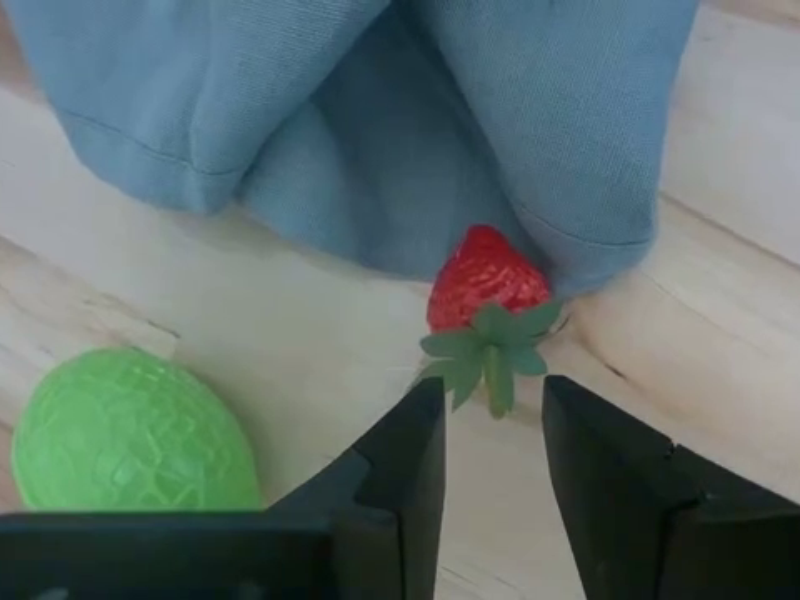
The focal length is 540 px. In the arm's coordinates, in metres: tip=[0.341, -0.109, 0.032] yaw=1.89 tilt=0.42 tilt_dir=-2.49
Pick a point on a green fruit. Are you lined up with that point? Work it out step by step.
Green fruit: pixel (134, 442)
Going straight down, the gripper lands at: (502, 379)
Error right in the picture ~ -0.083 m
Error up in the picture ~ -0.013 m
Picture right, in the arm's axes = (cos(yaw), sin(yaw)) = (cos(1.89), sin(1.89)) = (-0.314, 0.949)
Picture up, in the arm's axes = (-sin(yaw), cos(yaw)) = (-0.949, -0.314)
Move = error right * picture right + error up * picture up = -0.083 * (-0.314, 0.949) + (-0.013) * (-0.949, -0.314) = (0.038, -0.075) m
New position = tip + move = (0.341, -0.109) + (0.038, -0.075) = (0.379, -0.184) m
Length of the move = sqrt(0.038**2 + (-0.075)**2) = 0.084 m
Lined up (within 0.02 m)? 0.084 >= 0.02, so no
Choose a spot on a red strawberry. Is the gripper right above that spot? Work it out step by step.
Red strawberry: pixel (482, 287)
Going straight down, the gripper lands at: (502, 379)
Error right in the picture ~ -0.005 m
Error up in the picture ~ 0.024 m
Picture right, in the arm's axes = (cos(yaw), sin(yaw)) = (cos(1.89), sin(1.89)) = (-0.314, 0.949)
Picture up, in the arm's axes = (-sin(yaw), cos(yaw)) = (-0.949, -0.314)
Move = error right * picture right + error up * picture up = -0.005 * (-0.314, 0.949) + 0.024 * (-0.949, -0.314) = (-0.021, -0.012) m
New position = tip + move = (0.341, -0.109) + (-0.021, -0.012) = (0.320, -0.121) m
Length of the move = sqrt((-0.021)**2 + (-0.012)**2) = 0.024 m
Lined up (within 0.02 m)? 0.024 >= 0.02, so no
